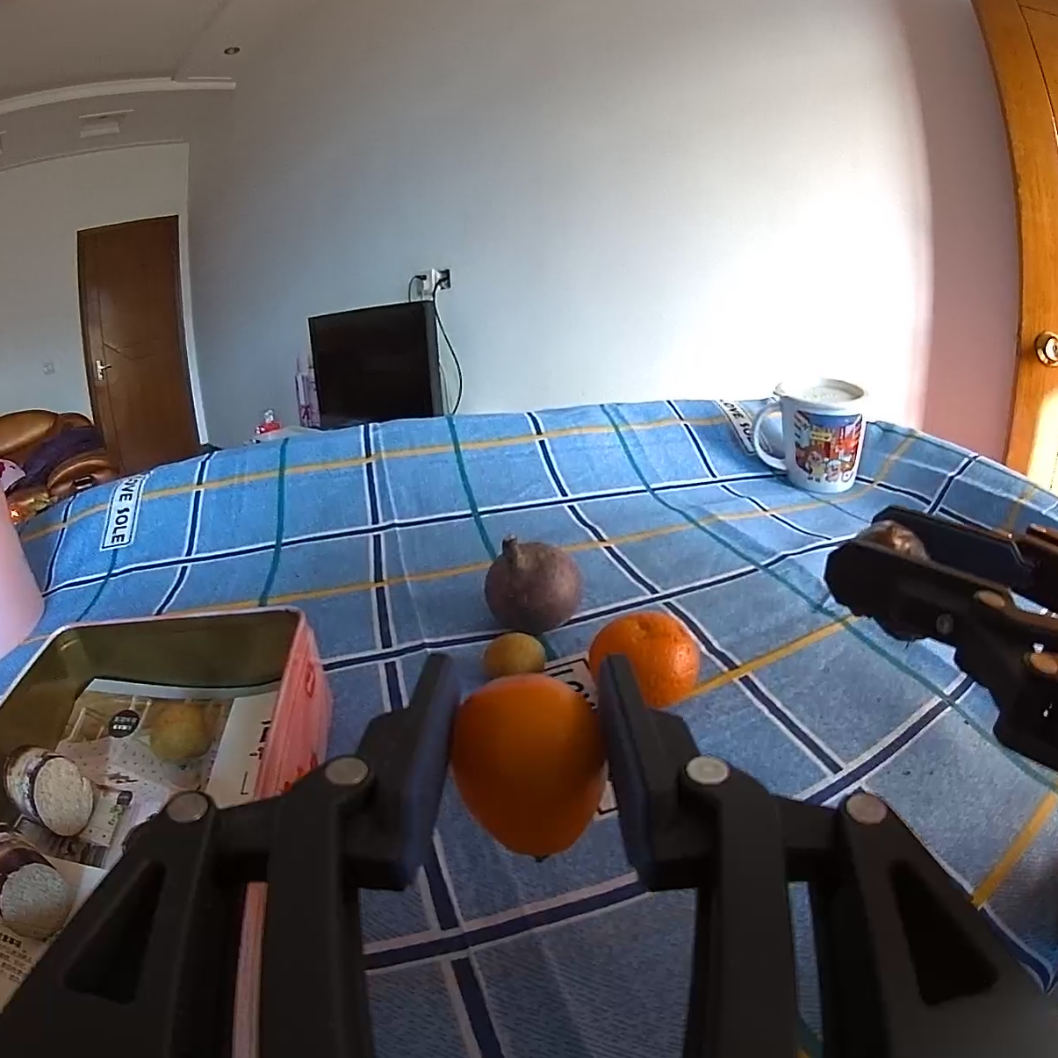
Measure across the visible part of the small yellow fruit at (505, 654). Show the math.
Actual size ≈ 2.8 cm
Endpoints: (483, 658), (544, 649)
Size in the image = √((544 - 483)² + (658 - 649)²) = 62 px
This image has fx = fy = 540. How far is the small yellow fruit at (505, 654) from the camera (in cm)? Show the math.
Depth = focal length · actual size / size in the image = 540 · 2.8 / 62 = 24.4 cm
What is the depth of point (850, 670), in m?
0.224
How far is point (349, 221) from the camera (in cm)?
188.5
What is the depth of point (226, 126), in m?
2.364
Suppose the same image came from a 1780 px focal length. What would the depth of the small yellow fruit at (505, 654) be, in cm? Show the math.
Depth = focal length · actual size / size in the image = 1780 · 2.8 / 62 = 80.4 cm
